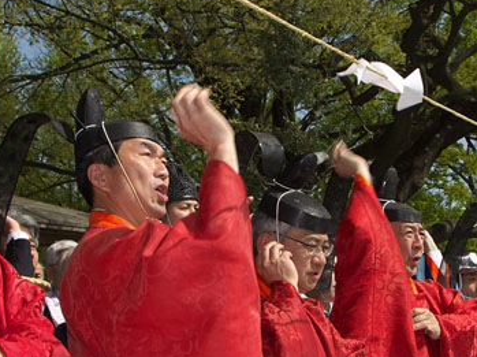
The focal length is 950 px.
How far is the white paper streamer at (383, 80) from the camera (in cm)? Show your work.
Opposite edges: (338, 76), (424, 90)
True span: about 28.9 cm
Span in pixels = sqrt((424 - 338)^2 + (90 - 76)^2) = 87 px
Depth = focal length * true span / span in pixels = 950 * 28.9 / 87 = 315.6 cm
